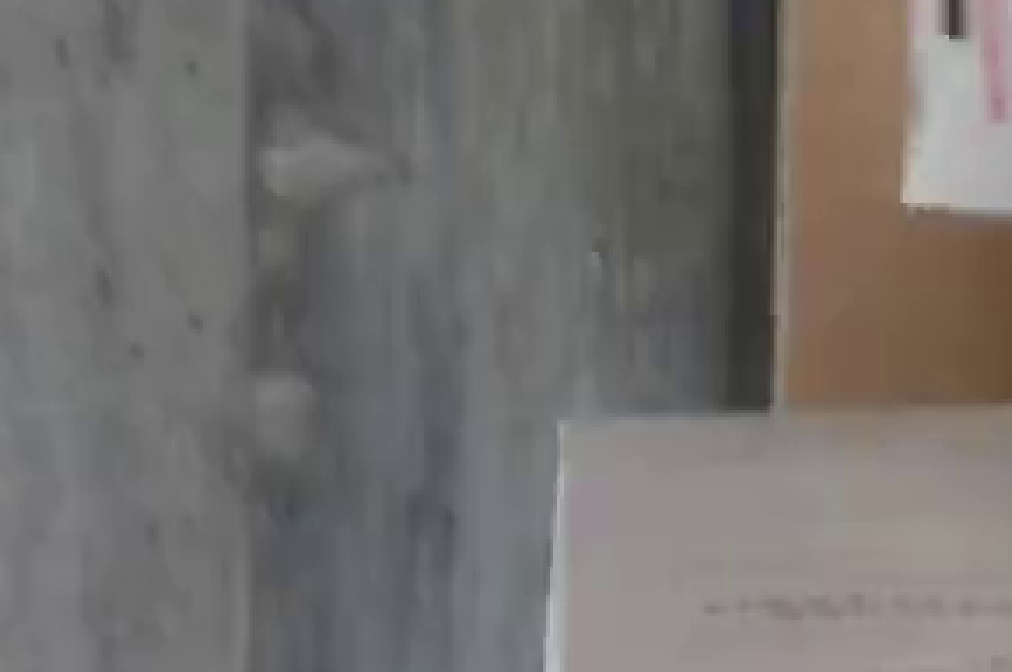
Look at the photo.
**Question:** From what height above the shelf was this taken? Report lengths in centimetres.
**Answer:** The camera is at 34.4cm.

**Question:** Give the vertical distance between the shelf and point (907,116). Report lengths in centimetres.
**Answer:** It's 0.0cm up.

